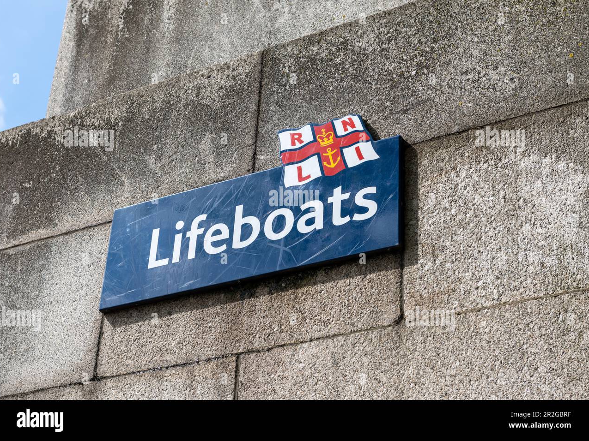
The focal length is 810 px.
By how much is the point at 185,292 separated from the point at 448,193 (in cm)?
154

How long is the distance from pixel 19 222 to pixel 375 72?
8.89ft

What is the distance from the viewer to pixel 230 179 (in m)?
4.68

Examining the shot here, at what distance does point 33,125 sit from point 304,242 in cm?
279

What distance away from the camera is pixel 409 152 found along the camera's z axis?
4305 mm

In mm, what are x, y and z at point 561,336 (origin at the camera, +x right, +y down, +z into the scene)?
(1135, 493, 3452)

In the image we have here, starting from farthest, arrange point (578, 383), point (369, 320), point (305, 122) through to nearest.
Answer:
point (305, 122)
point (369, 320)
point (578, 383)

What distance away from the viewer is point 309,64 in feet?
16.0

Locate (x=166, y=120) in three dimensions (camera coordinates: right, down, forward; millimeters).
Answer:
(-836, -654, 5277)

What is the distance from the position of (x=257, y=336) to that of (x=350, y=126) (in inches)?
49.2

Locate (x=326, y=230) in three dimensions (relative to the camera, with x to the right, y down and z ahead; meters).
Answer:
(0.16, 0.05, 4.19)

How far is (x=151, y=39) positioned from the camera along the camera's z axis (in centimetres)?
593

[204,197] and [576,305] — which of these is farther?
[204,197]

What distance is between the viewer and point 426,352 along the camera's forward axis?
3729 millimetres

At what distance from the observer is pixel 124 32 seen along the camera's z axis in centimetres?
612

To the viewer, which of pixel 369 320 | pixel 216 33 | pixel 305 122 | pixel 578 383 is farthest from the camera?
pixel 216 33

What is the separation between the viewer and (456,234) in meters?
3.93

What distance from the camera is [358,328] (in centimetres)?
397

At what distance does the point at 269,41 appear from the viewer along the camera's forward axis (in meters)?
5.42

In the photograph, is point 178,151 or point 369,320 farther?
point 178,151

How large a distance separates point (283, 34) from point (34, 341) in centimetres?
253

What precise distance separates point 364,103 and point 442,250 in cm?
109

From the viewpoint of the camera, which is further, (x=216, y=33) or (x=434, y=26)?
(x=216, y=33)
